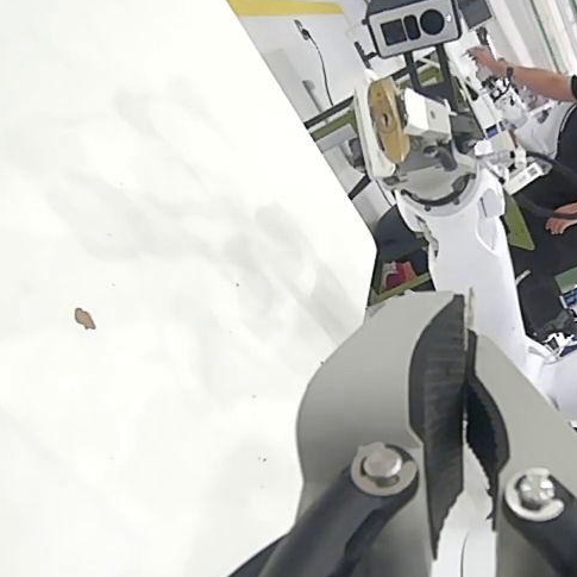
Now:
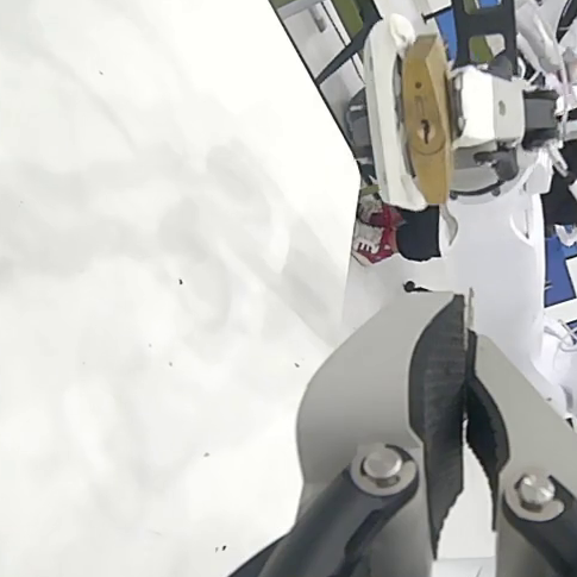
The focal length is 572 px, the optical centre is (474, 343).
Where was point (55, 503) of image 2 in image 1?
[152, 381]
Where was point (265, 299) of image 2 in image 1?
[298, 310]
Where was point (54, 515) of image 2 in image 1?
[151, 388]
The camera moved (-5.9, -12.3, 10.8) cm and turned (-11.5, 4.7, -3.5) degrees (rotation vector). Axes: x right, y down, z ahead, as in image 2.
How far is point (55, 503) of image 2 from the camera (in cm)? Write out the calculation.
Same point in image 1: (152, 381)
Lens distortion: too large to triangulate
Depth ≈ 22.3 cm
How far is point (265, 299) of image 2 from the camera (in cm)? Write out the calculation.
Same point in image 1: (298, 310)
Lens distortion: small
Corrected for the turn = (298, 310) rotated by (11.5, -4.7, 3.5) degrees = (244, 176)
Disparity in y = 176 - 299 = -123 px
Pixels from centre = 176 - 343 = -167 px
Depth = (focal length × move down - pixels from centre × move ahead) / disparity = (572 × (-12.3) - (-167) × 10.8) / (-123) = (-7035.6 - (-1803.6)) / (-123) = -5232 / (-123) = 42.5 cm
